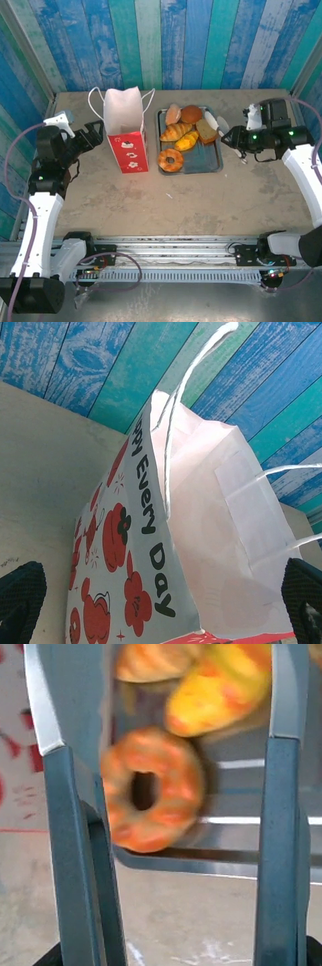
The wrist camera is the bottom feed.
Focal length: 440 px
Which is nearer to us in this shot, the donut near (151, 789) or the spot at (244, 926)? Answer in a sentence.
Weighing the donut near (151, 789) against the spot at (244, 926) for camera distance, the nearer is the spot at (244, 926).
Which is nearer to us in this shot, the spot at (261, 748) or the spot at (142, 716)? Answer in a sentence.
Weighing the spot at (261, 748) against the spot at (142, 716) for camera distance, the nearer is the spot at (261, 748).
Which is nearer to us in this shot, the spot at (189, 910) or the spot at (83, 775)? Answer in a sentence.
Weighing the spot at (189, 910) against the spot at (83, 775) for camera distance, the nearer is the spot at (83, 775).
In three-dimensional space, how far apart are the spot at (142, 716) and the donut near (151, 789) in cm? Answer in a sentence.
Measured point to point, the spot at (142, 716) and the donut near (151, 789) are 6.9 cm apart.
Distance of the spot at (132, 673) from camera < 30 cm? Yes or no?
no
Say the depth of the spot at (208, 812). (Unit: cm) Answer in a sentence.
From the viewpoint of this photo, the spot at (208, 812) is 35.4 cm away.
